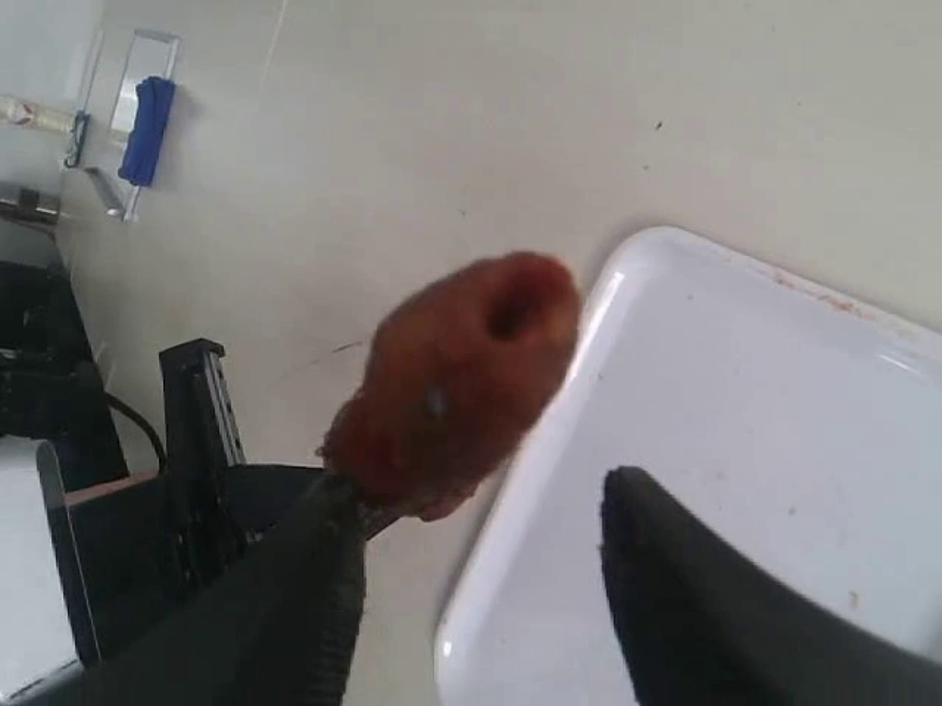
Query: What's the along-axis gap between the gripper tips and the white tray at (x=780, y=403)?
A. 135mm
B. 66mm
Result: A.
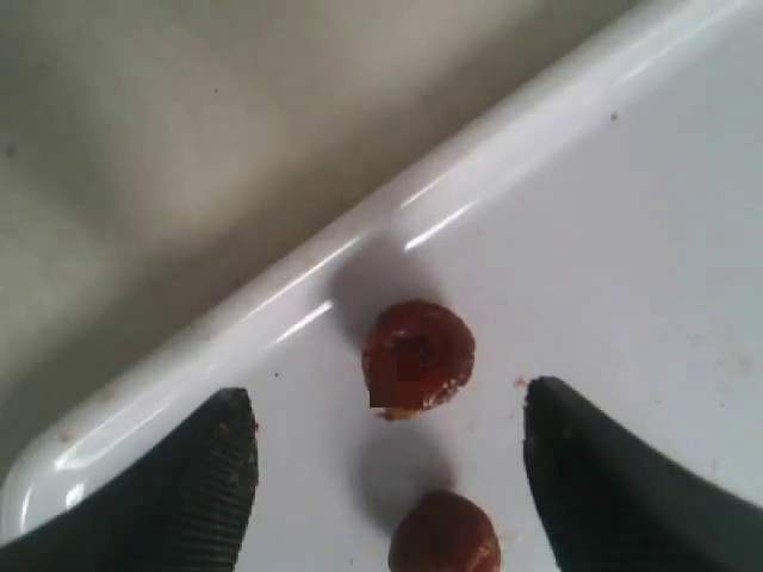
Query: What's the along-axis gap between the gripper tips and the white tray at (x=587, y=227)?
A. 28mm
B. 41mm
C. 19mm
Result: B.
